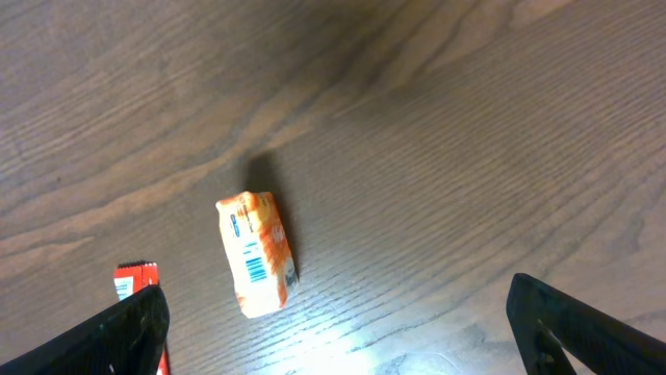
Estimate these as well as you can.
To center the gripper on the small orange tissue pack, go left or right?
left
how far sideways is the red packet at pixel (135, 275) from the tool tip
15.5 cm left
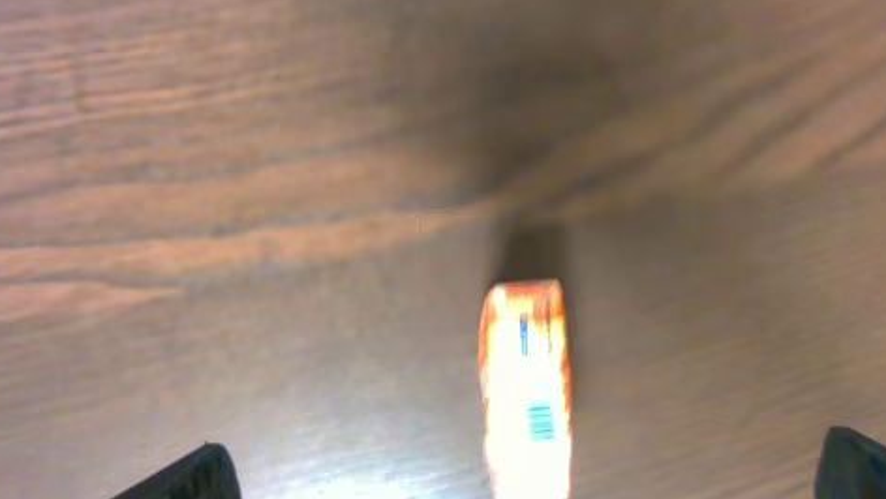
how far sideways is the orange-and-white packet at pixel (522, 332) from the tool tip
0.2 cm right
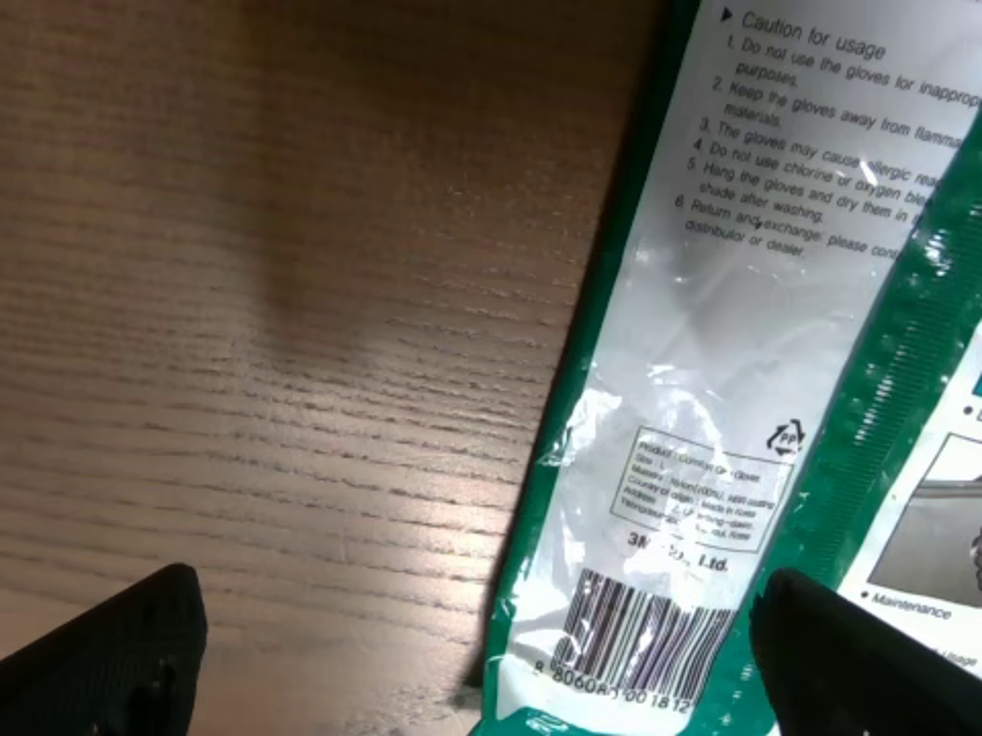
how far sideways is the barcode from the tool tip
3.9 cm right
